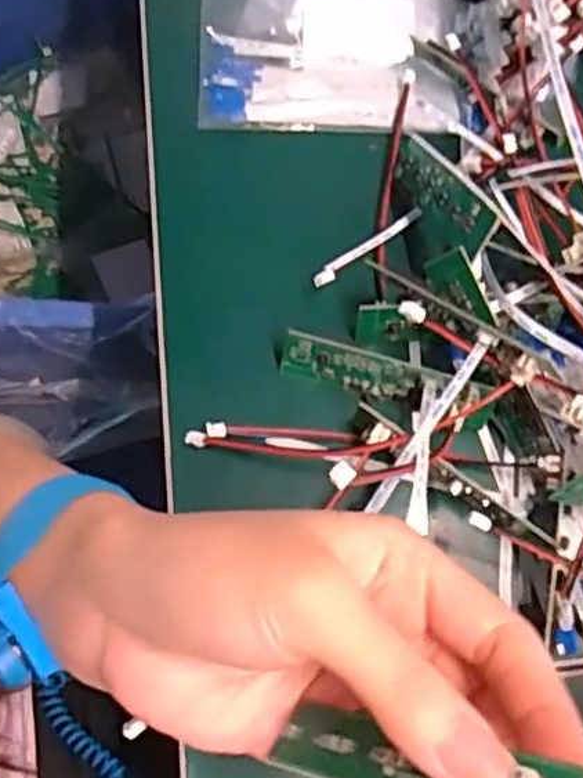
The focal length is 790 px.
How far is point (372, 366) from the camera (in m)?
0.306
